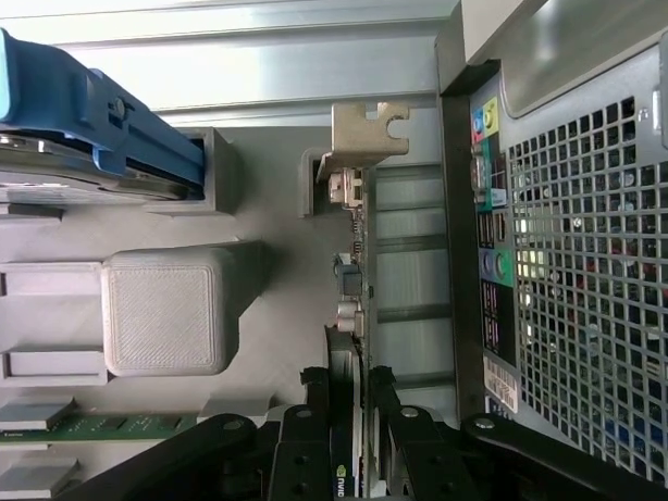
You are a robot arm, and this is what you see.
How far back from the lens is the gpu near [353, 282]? 159 millimeters
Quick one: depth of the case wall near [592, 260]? 134 millimeters
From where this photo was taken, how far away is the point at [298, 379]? 239 millimeters
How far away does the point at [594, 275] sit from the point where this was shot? 133 millimeters
